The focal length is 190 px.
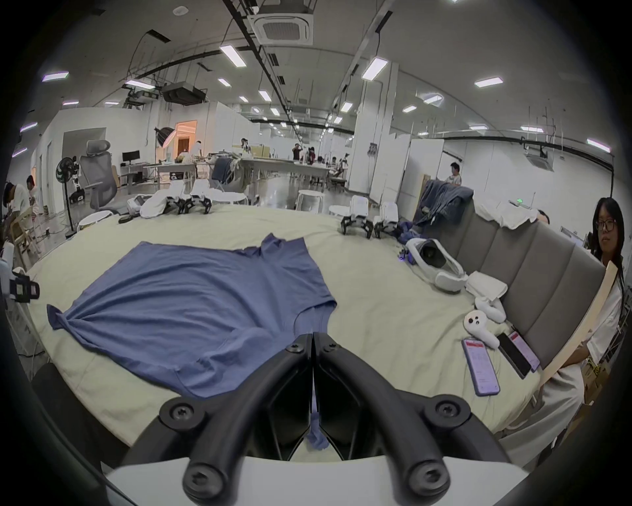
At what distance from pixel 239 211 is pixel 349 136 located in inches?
279.37

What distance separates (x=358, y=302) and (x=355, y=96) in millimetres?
7593

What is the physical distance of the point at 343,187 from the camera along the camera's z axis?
6.230m

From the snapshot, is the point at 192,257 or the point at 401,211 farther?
the point at 401,211

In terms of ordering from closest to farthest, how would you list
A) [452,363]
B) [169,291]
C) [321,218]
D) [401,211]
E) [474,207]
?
[452,363] → [169,291] → [474,207] → [321,218] → [401,211]

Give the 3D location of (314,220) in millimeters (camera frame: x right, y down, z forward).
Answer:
(-8, -172, 975)

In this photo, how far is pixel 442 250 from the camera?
0.593 m

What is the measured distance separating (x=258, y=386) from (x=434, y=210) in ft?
3.328

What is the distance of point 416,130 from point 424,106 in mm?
1151

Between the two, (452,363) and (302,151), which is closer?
(452,363)

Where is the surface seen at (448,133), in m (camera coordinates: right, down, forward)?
(5.867, -5.305, 5.774)

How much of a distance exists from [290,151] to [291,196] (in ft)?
11.300

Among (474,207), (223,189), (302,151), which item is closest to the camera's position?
(474,207)

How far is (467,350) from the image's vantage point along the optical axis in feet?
0.994

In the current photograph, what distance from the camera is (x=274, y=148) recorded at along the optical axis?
6.518 meters

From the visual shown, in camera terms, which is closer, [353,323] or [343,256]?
[353,323]

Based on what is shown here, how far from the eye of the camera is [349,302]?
42.8cm

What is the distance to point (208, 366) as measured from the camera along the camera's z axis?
22.2 cm

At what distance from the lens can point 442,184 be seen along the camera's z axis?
81.3cm

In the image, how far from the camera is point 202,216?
81.5 centimetres

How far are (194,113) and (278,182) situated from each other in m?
4.507

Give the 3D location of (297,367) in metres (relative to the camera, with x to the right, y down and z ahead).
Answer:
(-0.009, 0.051, 0.074)

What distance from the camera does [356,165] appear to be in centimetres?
555.6
